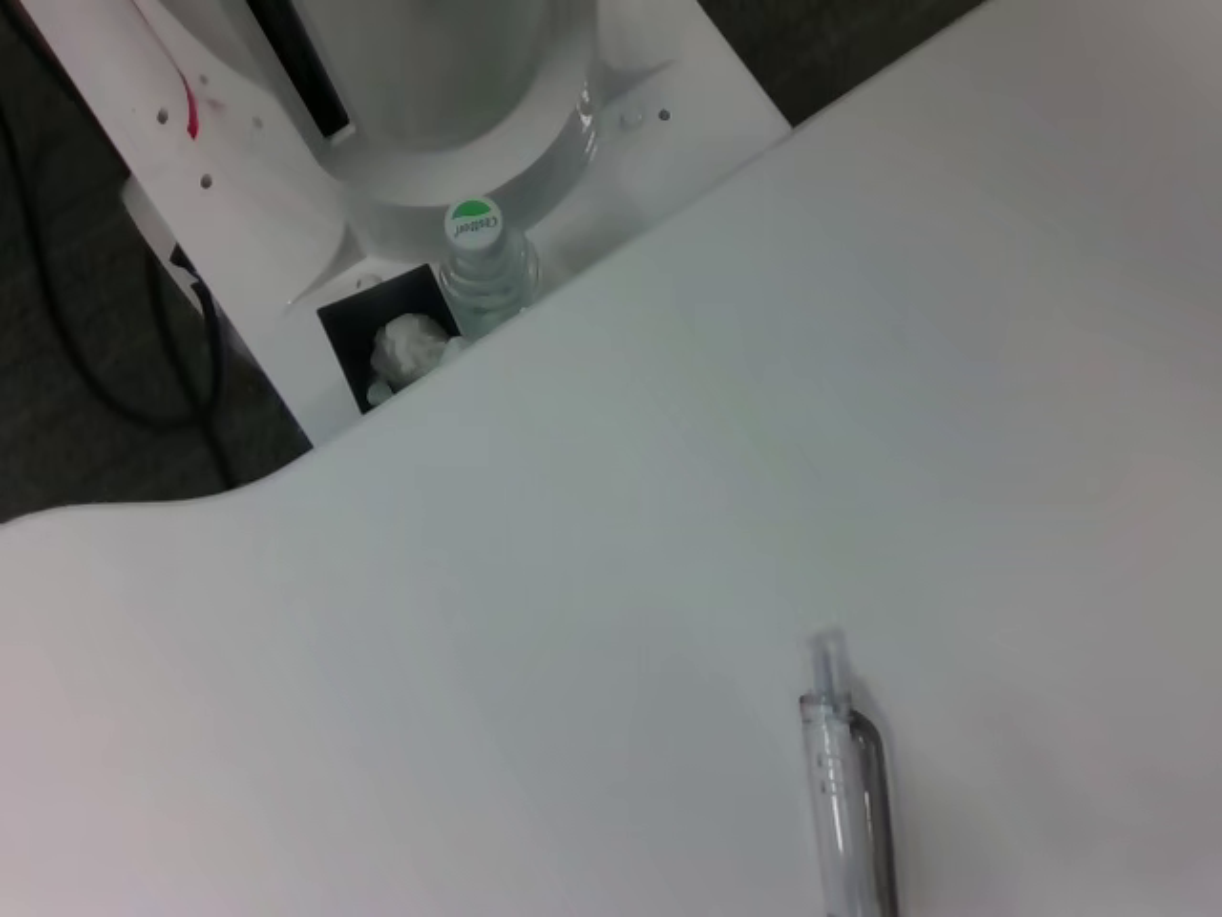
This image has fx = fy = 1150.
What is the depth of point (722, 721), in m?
0.24
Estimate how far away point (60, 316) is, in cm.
100.1
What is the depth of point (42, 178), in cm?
102.1
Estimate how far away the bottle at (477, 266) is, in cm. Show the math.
Physical size ≈ 5.5 cm
Endpoints: (439, 285), (528, 241)
Size in pixels = √((528 − 439)² + (285 − 241)²) = 99 px
Depth = focal length × physical size / size in pixels = 1150 × 5.5 / 99 = 63.9 cm
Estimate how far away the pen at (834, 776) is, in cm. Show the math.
Physical size ≈ 1.0 cm
Endpoints: (810, 779), (861, 773)
Size in pixels = √((861 − 810)² + (779 − 773)²) = 51 px
Depth = focal length × physical size / size in pixels = 1150 × 1.0 / 51 = 22.5 cm
